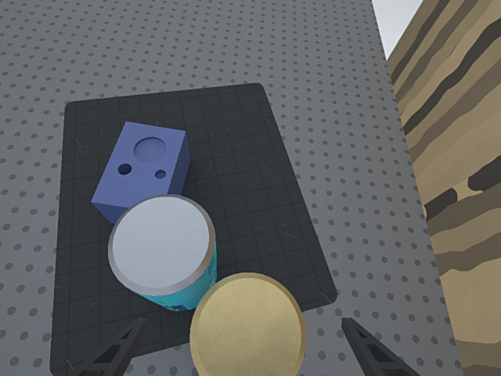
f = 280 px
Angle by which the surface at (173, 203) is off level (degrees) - 0 degrees
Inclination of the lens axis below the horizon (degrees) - 62 degrees
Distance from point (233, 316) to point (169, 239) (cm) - 6 cm
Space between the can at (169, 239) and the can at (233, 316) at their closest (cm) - 1 cm
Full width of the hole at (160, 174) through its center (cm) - 1 cm
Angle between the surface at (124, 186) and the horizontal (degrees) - 0 degrees
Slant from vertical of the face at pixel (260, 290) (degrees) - 90 degrees
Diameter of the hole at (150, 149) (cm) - 3 cm
